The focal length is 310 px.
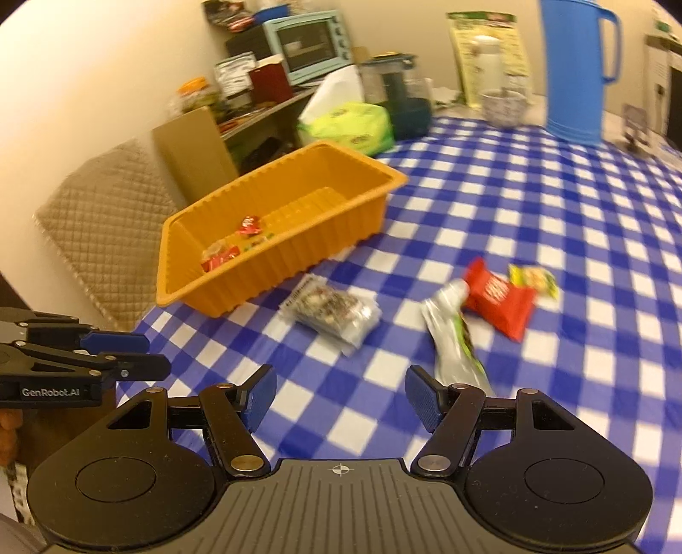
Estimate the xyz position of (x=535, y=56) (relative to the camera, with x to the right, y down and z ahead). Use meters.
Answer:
(0.683, -0.833, 0.715)

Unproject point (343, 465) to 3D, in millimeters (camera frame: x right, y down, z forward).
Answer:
(1, 34, 58)

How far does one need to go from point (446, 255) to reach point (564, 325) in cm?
13.4

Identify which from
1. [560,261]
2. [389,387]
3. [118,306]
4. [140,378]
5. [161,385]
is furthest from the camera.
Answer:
[118,306]

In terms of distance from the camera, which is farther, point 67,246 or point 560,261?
point 67,246

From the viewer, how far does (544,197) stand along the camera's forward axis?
32.8 cm

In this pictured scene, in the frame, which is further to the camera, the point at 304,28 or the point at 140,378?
the point at 304,28

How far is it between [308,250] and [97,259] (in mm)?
861

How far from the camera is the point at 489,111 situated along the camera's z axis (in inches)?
19.11

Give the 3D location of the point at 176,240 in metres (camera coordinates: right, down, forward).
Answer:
(-0.218, -0.073, 0.382)

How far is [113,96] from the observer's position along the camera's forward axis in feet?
2.367

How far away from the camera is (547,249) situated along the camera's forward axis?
271 millimetres

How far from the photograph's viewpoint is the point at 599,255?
0.811ft

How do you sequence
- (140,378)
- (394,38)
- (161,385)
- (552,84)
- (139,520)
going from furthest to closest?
(394,38)
(552,84)
(161,385)
(140,378)
(139,520)

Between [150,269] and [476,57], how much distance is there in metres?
1.101

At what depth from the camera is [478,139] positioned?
46.9 cm

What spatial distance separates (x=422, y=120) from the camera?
1.634ft

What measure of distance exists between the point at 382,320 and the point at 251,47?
1214mm

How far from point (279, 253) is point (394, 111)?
36.8 cm

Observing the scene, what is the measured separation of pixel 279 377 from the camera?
25.5 cm

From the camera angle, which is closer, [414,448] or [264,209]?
[414,448]

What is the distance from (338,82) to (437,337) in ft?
1.484

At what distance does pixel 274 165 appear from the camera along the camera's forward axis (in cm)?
42.6
